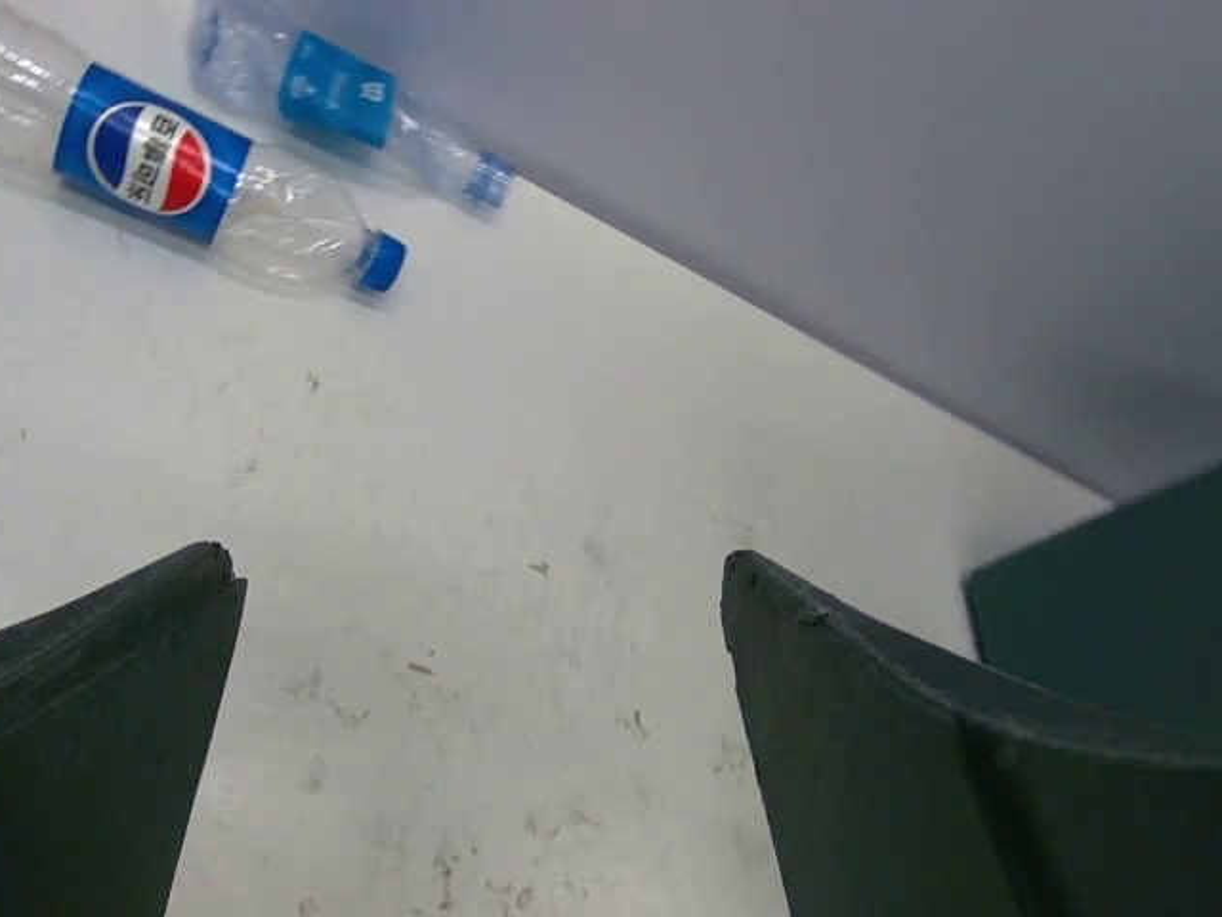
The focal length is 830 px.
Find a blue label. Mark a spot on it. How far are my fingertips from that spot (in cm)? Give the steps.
Where the fingertips would meet: pixel (474, 563), depth ≈ 14.9 cm
Blue label: pixel (146, 153), depth ≈ 37.7 cm
Ahead = object depth − fingertip depth = 37.7 − 14.9 = 22.8 cm
Right of the fingertips ≈ -15.9 cm
Down from the fingertips ≈ -16.1 cm
Distance = √(ahead² + right² + down²) = √(22.8² + (-15.9)² + (-16.1)²) = 32.1 cm
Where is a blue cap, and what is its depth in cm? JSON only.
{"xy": [380, 262], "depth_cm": 43.8}
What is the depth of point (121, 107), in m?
0.37
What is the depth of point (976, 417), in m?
0.73
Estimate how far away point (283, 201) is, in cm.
40.7
